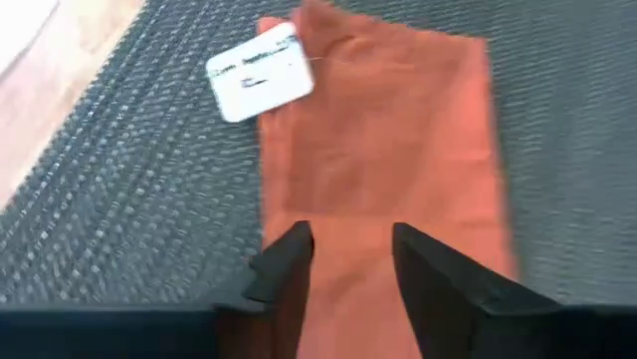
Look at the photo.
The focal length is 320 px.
[request] Determine whether the gripper is lined up with the white label near 260,74 to a tolerance of 3 centimetres. Write 1 for yes and 0 for no.
[reply] 0
[request] Please tell me the depth of the white label near 260,74 as seen from the camera. A rough figure will do. Say it as you would aloud.
[reply] seventeen centimetres
